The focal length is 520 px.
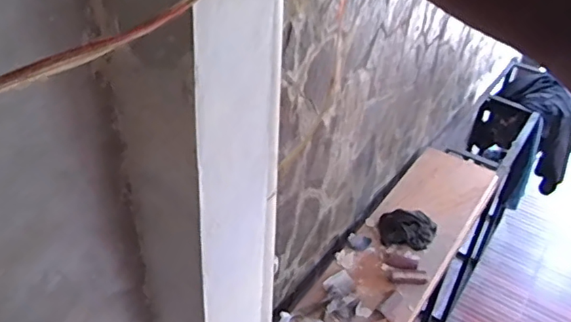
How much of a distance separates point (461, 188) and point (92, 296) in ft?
5.249

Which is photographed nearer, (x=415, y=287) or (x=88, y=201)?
(x=88, y=201)

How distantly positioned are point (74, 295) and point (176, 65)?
429 mm

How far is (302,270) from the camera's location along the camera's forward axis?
5.183 feet

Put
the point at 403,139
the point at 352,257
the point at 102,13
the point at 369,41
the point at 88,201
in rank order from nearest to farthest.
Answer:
the point at 102,13 < the point at 88,201 < the point at 369,41 < the point at 352,257 < the point at 403,139

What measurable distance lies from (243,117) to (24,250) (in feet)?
1.130

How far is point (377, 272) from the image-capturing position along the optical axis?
1.655 metres

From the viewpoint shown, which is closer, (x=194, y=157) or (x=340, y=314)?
(x=194, y=157)

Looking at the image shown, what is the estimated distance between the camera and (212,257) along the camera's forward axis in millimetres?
838

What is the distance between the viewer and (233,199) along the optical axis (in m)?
0.804

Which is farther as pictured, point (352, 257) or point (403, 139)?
point (403, 139)

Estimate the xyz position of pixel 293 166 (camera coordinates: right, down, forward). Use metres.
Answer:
(0.020, 0.012, 1.234)

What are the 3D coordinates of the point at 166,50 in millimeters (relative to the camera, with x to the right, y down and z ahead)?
(-138, -127, 602)

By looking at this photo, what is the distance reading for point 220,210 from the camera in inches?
30.70

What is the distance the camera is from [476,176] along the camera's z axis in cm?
212.8

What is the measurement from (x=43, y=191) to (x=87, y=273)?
0.189m

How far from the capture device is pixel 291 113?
1097mm

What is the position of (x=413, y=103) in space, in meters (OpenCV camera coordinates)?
(0.475, -0.213, 1.936)

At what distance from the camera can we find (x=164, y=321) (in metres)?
1.032

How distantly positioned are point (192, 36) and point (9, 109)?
0.231 metres

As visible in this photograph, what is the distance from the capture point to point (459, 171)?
2.118 m

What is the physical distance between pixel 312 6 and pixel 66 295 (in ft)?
2.161

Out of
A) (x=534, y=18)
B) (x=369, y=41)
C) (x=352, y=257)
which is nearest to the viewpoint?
(x=534, y=18)
